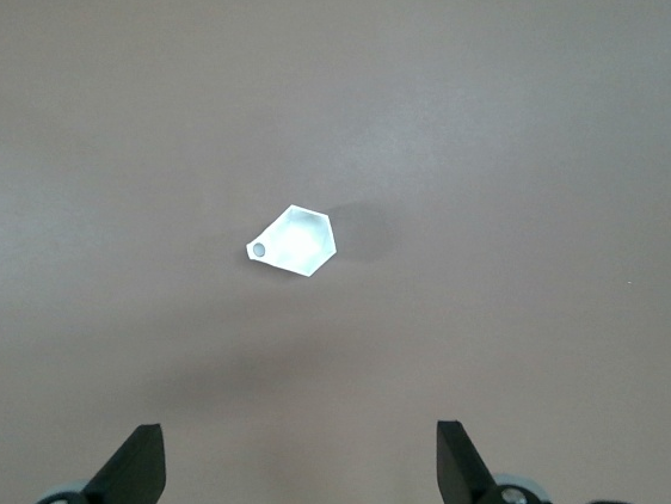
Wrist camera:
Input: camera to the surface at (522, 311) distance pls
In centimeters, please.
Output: Roughly 65.4 cm.
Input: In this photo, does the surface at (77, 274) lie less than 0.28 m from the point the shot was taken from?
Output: No.
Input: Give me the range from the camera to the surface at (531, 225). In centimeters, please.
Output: Roughly 64.1 cm.
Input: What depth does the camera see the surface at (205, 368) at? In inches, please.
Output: Roughly 26.5 in.
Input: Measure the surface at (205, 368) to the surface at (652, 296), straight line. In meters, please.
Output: Roughly 0.647 m.
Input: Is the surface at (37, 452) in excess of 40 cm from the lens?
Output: Yes.
